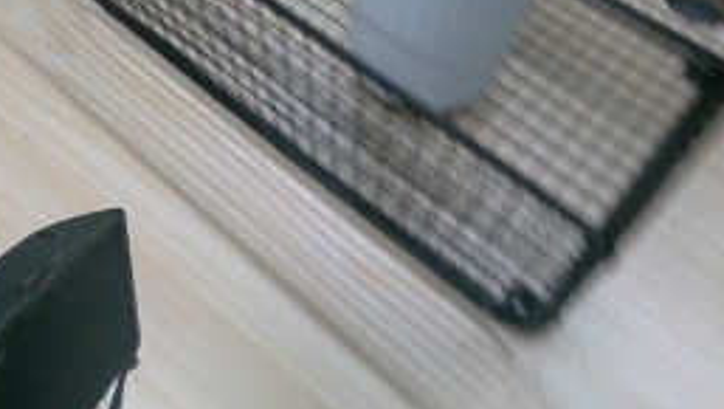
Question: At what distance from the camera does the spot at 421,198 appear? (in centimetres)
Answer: 29.5 cm

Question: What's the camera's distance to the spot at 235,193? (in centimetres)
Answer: 29.7 cm

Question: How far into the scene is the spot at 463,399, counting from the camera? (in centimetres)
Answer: 25.2 cm

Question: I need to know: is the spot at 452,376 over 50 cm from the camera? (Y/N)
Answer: N

